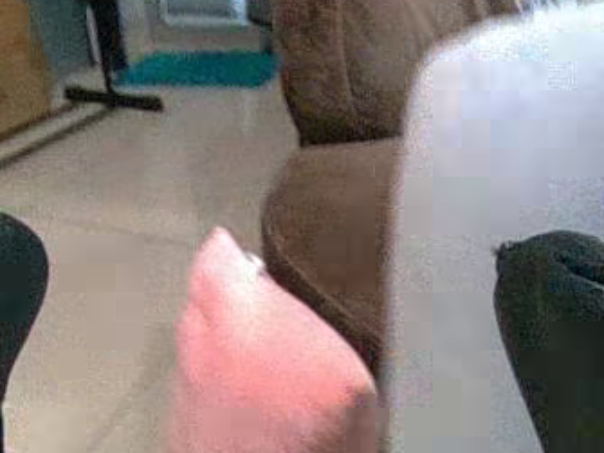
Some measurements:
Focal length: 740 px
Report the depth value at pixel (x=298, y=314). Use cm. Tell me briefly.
Relative to the camera, pixel (x=298, y=314) sits at a depth of 59.5 centimetres.

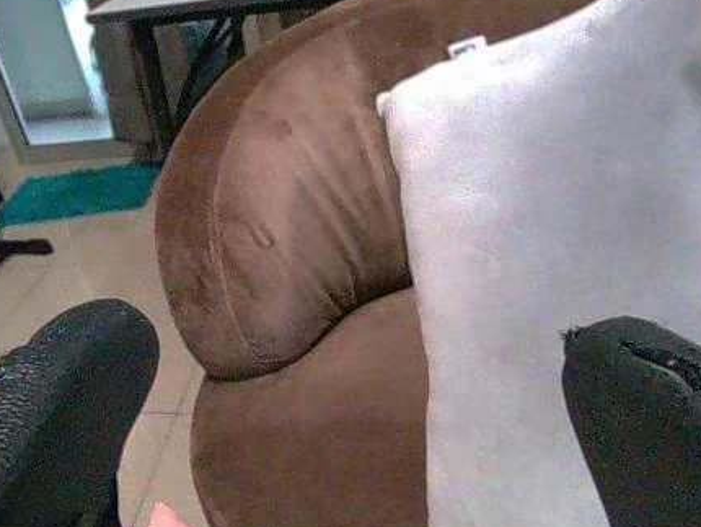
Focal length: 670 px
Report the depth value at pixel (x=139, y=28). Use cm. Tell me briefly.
Relative to the camera, pixel (x=139, y=28) sits at a depth of 105.6 centimetres.

